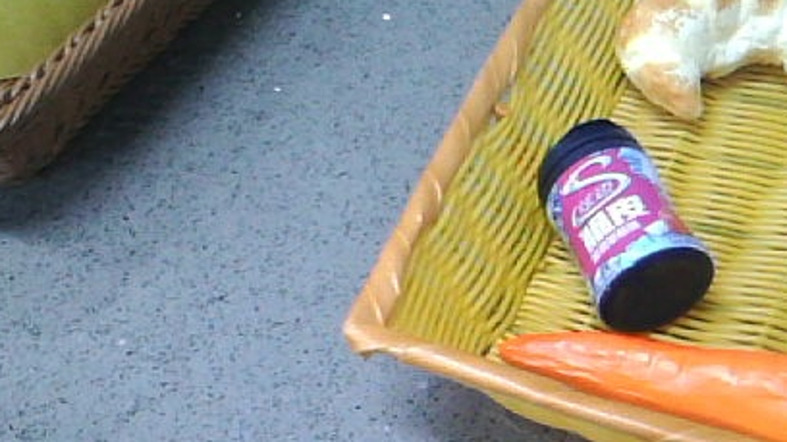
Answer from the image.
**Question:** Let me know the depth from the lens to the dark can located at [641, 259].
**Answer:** About 35.1 centimeters.

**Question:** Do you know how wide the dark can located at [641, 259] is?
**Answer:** 4.0 centimeters, roughly.

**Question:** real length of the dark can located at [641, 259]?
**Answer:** I'd guess 8.6 centimeters.

